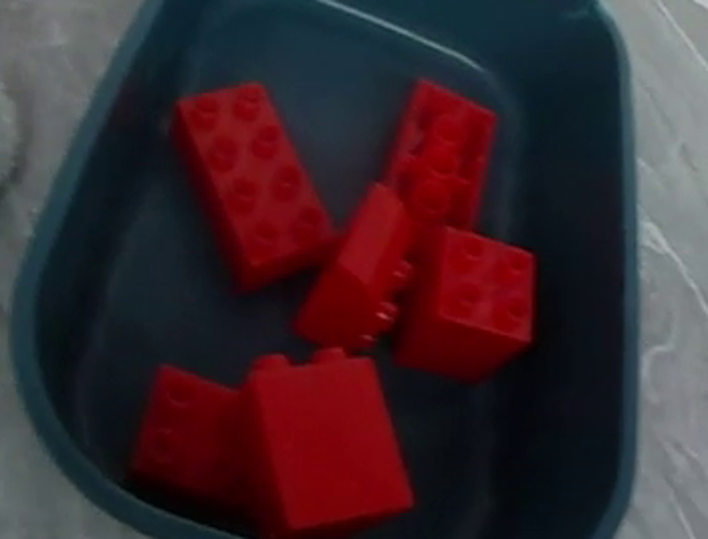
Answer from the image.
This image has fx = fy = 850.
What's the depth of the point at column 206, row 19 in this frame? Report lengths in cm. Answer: 30.9 cm
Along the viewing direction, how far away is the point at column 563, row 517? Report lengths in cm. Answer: 22.3 cm
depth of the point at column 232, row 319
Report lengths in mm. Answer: 265 mm
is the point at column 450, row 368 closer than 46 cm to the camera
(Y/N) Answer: Y
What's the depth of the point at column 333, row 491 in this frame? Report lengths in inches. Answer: 7.6 in
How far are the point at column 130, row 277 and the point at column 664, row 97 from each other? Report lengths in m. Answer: 0.281 m
